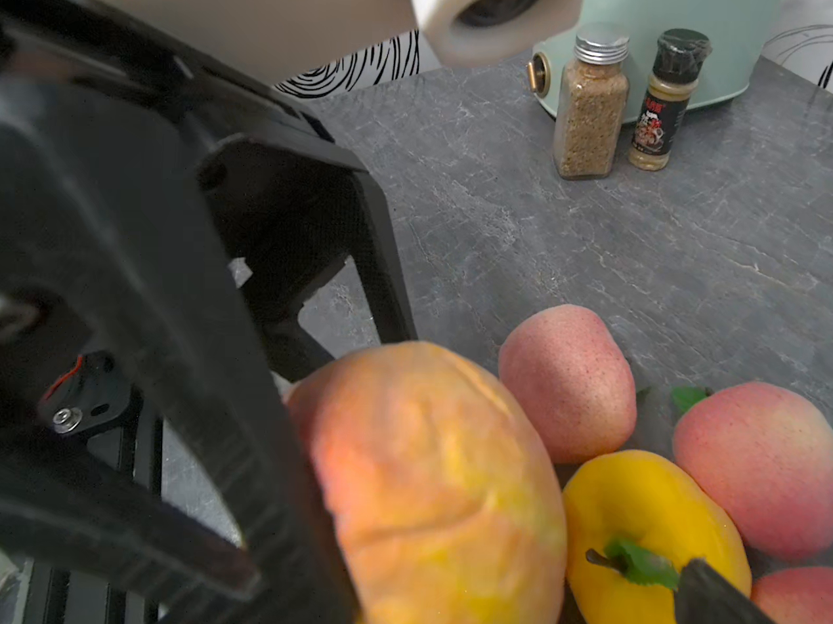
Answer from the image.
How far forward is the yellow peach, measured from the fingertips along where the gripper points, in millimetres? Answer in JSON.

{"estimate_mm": 55}

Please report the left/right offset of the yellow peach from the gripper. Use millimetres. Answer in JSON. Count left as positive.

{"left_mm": -72}

